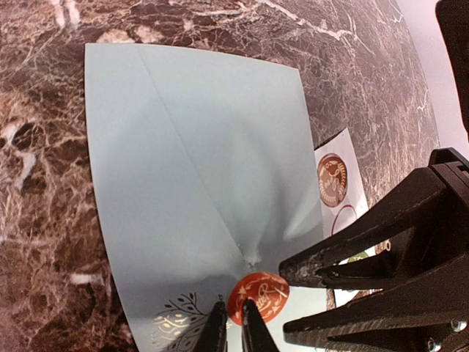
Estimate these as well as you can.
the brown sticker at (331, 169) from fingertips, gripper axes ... right 0.060 m, up 0.032 m, forward 0.072 m
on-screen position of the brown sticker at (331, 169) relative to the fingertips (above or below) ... above
